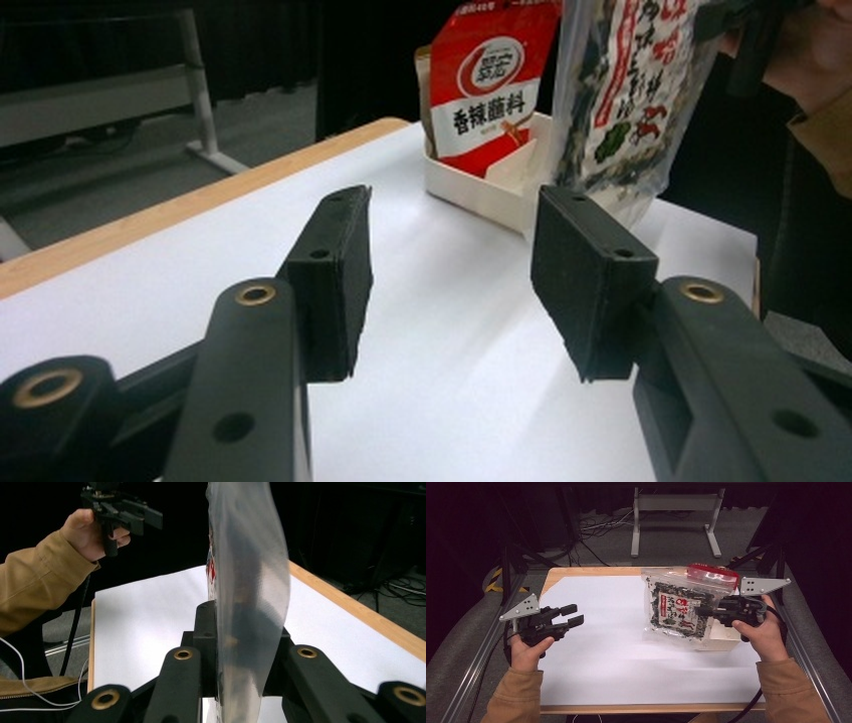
Find the depth of the bag at (x=627, y=91). In mm, please. It's roughly 272 millimetres from the lens.
What's the camera's distance to the red packet at (x=493, y=85) (mm)? Estimated at 481 millimetres.
Determine the distance from the bag at (x=627, y=91) to the spot at (x=379, y=163). In mm, please. It's about 371 millimetres.
